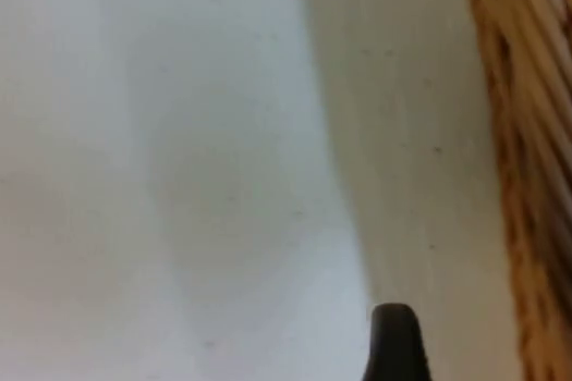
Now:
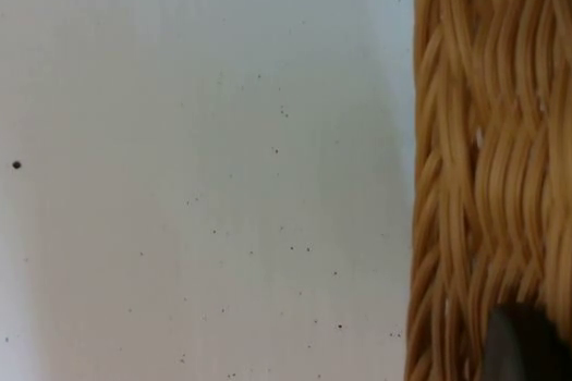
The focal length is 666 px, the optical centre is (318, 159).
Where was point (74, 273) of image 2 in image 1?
[73, 93]
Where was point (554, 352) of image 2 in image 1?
on the gripper
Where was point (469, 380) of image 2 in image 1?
moved
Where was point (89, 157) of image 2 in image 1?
out of view
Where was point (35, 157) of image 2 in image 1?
out of view
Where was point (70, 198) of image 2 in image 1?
out of view
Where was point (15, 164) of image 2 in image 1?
out of view
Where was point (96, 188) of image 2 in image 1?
out of view
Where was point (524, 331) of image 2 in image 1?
on the gripper
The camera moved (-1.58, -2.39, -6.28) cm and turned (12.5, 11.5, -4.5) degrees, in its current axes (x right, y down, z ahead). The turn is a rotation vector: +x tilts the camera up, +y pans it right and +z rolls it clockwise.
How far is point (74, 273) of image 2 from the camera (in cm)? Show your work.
Match in image 1: (73, 93)
Lens distortion: small
With the camera's turn undone = (73, 93) rotated by (-12.5, -11.5, 4.5) degrees = (-92, 213)
Parallax in x = -92 - 74 = -166 px
Pixels from centre = -92 - 318 = -410 px
Depth = (focal length × move right - pixels from centre × move ahead) / parallax = (666 × (-1.58) - (-410) × (-6.28)) / (-166) = (-1052.28 - 2574.8) / (-166) = -3627.08 / (-166) = 21.8 cm
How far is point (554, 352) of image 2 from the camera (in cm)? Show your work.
Match in image 1: it moves with the camera, so can't triangulate
Estimated depth ≈ 9.8 cm
